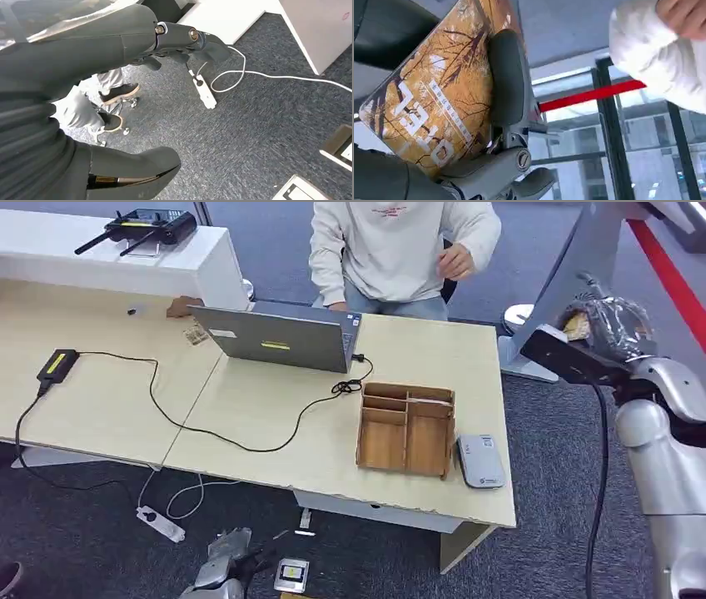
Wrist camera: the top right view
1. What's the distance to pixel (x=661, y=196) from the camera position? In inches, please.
128.8in.
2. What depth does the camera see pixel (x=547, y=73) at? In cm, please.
375.8cm.
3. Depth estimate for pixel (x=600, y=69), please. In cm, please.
380.5cm.
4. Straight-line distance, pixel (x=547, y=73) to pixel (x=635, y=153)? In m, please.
1.387m.
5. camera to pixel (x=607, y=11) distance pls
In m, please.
2.595m.
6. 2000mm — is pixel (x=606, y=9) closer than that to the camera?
Nope.
